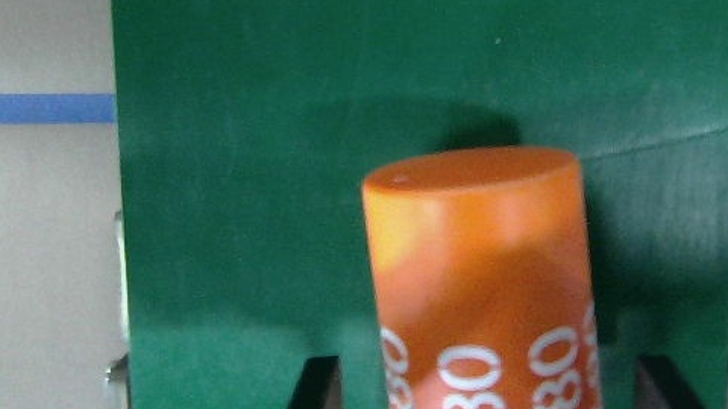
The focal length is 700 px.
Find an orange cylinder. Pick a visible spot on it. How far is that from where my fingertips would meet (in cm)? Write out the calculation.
Where the fingertips would meet: pixel (493, 383), depth ≈ 16.0 cm
Orange cylinder: pixel (476, 231), depth ≈ 12.8 cm
Forward = object depth - fingertip depth = 12.8 - 16.0 = -3.2 cm
Right of the fingertips ≈ -0.5 cm
Down from the fingertips ≈ -4.0 cm
Total distance = sqrt(forward^2 + right^2 + down^2) = sqrt((-3.2)^2 + (-0.5)^2 + (-4.0)^2) = 5.1 cm
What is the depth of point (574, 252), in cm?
14.0
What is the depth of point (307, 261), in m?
0.170
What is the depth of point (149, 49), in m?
0.161
